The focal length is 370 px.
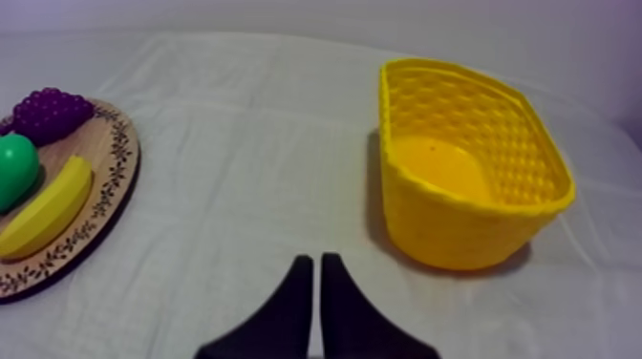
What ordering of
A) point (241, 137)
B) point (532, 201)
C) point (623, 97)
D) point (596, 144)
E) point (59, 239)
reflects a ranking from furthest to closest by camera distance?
point (623, 97)
point (596, 144)
point (241, 137)
point (532, 201)
point (59, 239)

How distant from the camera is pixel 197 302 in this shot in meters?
0.262

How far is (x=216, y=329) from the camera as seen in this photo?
248mm

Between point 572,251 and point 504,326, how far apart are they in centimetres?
14.9

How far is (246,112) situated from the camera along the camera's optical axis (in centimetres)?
44.1

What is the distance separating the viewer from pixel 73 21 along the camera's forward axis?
0.579 m

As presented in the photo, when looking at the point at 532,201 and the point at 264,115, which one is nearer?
the point at 532,201

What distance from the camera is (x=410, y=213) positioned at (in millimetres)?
266

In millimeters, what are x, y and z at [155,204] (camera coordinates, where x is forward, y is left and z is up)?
(322, 166, -22)

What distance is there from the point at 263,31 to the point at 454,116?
37.3 cm

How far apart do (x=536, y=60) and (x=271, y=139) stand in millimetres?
525

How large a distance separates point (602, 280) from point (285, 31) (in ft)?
1.990

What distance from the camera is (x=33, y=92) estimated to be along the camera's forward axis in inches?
13.59

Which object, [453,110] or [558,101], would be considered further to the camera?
[558,101]

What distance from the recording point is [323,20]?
23.43 inches

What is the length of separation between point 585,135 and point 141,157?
0.692 m

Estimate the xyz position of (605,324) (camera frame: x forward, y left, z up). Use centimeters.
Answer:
(28.4, -28.0, -14.7)

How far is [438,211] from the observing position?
247 millimetres

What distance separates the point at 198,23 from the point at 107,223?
44.5 centimetres

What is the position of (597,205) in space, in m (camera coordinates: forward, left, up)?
(0.417, -0.367, -0.034)

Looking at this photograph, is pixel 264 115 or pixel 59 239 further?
pixel 264 115

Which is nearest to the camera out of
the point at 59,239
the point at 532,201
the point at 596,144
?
the point at 59,239

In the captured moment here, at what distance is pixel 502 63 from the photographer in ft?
2.014
